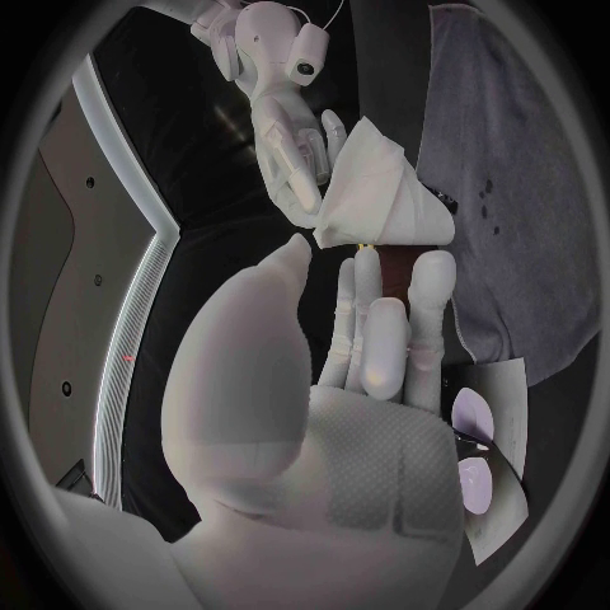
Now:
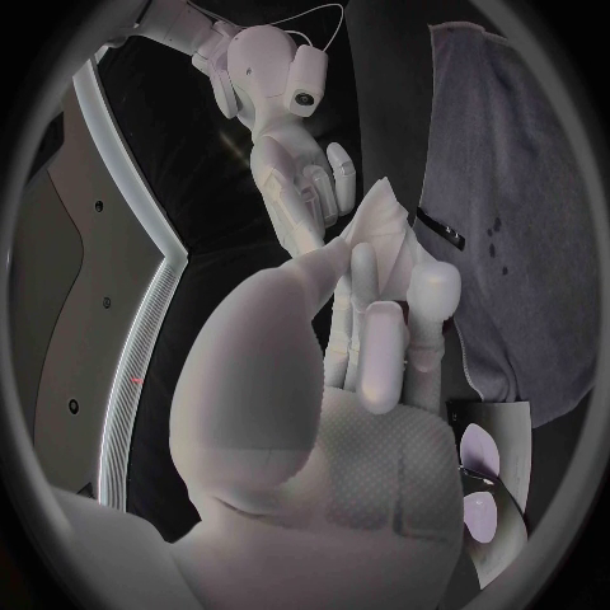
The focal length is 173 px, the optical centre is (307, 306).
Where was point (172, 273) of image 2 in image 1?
[163, 250]
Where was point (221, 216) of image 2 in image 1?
[214, 190]
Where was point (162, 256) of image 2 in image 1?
[153, 231]
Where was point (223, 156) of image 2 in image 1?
[217, 129]
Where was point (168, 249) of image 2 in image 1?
[160, 225]
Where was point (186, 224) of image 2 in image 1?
[178, 199]
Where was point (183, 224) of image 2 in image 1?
[175, 199]
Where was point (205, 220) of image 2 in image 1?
[197, 194]
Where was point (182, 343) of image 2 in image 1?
[174, 319]
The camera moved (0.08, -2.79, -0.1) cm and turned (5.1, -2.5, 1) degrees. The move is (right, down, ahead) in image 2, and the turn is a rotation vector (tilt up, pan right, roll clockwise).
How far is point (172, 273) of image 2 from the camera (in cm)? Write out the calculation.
In image 1: (163, 250)
Lens distortion: too large to triangulate
Estimated depth ≈ 106.8 cm
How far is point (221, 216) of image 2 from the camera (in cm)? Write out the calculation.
In image 1: (214, 190)
Lens distortion: too large to triangulate
Estimated depth ≈ 101.6 cm
